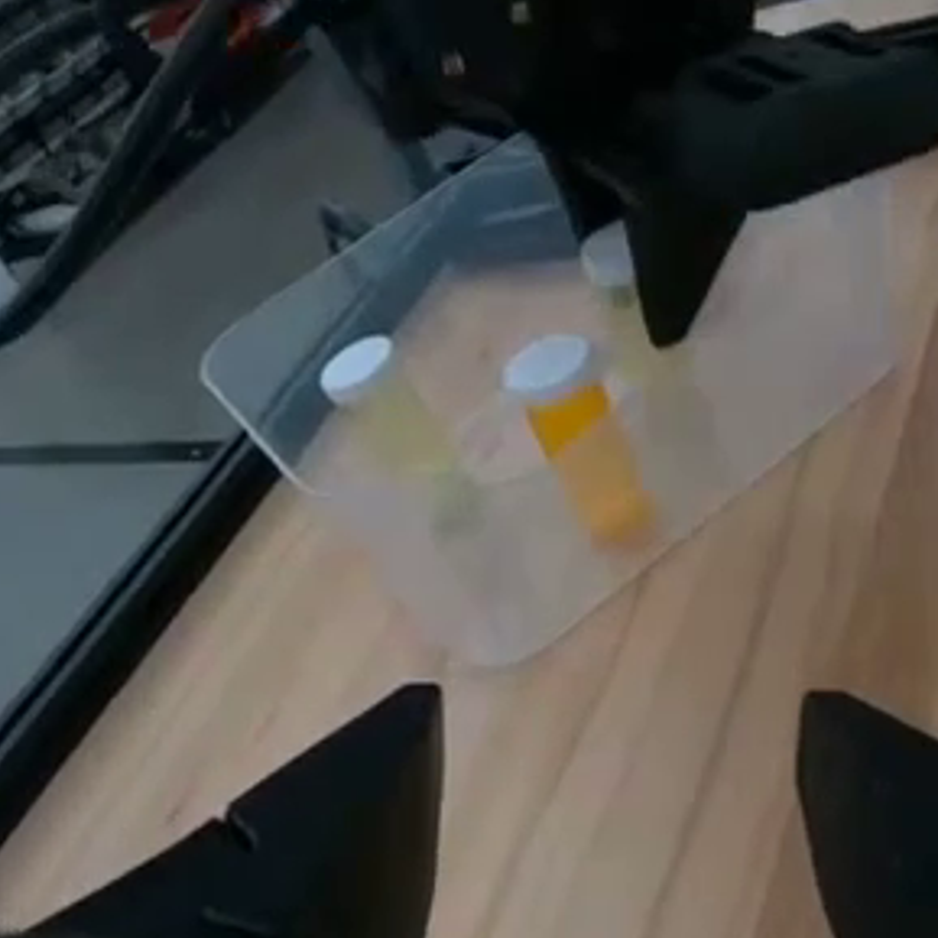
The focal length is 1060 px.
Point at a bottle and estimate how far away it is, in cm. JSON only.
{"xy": [556, 371], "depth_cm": 28.6}
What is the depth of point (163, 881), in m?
0.066
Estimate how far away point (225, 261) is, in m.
3.163
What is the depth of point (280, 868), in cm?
6.7
